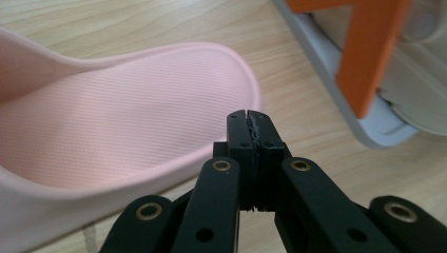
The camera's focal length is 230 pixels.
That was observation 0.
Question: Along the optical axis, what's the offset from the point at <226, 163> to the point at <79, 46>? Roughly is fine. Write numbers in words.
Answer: ten centimetres

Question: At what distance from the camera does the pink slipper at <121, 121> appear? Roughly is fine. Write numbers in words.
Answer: fourteen centimetres

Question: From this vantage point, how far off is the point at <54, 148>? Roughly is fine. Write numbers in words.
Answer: fourteen centimetres

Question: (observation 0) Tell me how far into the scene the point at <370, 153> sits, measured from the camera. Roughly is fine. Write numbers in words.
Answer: nineteen centimetres

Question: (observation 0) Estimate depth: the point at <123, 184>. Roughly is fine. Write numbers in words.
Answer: thirteen centimetres

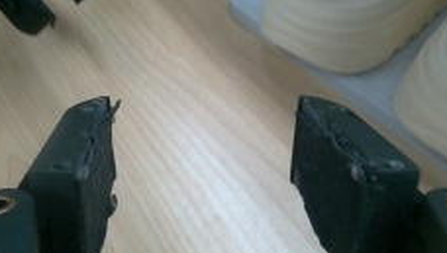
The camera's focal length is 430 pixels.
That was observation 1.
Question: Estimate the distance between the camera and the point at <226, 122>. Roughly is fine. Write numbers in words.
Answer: twenty-six centimetres

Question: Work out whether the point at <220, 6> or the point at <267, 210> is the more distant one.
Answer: the point at <220, 6>

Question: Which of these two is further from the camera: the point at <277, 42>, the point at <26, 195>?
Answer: the point at <277, 42>

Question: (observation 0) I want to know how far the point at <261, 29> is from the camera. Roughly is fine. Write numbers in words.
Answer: twenty-one centimetres

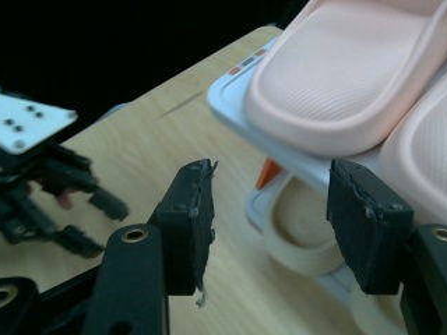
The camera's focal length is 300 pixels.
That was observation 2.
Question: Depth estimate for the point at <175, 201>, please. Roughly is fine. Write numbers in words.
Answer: eight centimetres

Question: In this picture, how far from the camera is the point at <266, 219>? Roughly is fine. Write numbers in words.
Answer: twenty-seven centimetres

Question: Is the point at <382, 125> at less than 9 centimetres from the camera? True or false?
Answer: false

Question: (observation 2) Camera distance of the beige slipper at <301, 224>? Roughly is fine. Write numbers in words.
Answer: twenty-eight centimetres

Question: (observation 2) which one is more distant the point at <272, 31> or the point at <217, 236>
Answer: the point at <272, 31>

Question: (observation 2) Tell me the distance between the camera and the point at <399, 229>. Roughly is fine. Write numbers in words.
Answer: seven centimetres

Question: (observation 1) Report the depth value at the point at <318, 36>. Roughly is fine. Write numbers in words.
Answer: twenty-four centimetres

